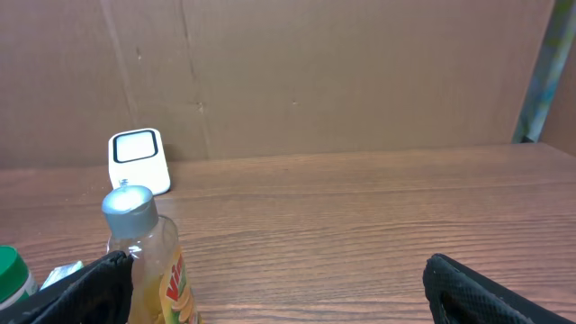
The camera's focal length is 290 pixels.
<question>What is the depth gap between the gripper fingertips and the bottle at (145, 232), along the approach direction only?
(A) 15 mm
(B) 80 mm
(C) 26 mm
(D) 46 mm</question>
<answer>(B) 80 mm</answer>
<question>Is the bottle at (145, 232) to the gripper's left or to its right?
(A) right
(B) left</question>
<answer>(B) left</answer>
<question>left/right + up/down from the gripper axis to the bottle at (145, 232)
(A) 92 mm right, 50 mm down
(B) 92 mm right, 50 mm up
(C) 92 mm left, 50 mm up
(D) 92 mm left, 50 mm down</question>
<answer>(D) 92 mm left, 50 mm down</answer>
